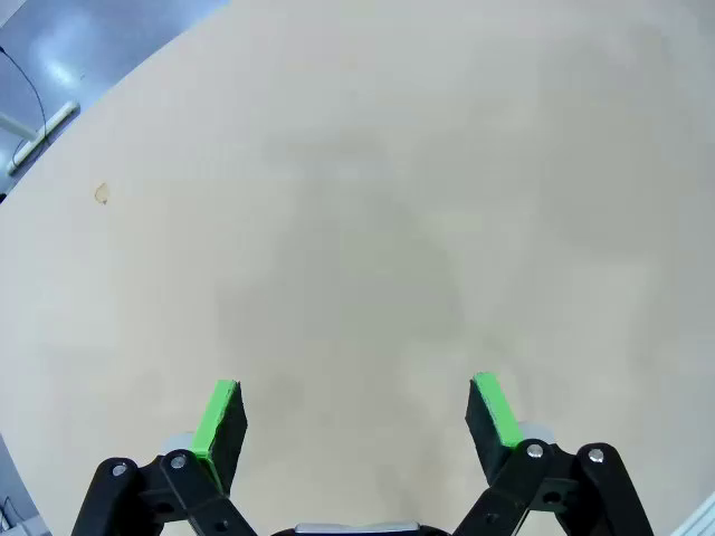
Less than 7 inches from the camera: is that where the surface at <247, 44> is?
no
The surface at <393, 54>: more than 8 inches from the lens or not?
yes
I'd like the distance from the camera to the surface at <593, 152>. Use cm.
About 24.9 centimeters.
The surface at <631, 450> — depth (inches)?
It's roughly 8.7 inches from the lens.
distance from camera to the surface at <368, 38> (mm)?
Approximately 279 millimeters.
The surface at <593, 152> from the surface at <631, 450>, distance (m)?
approx 0.217 meters
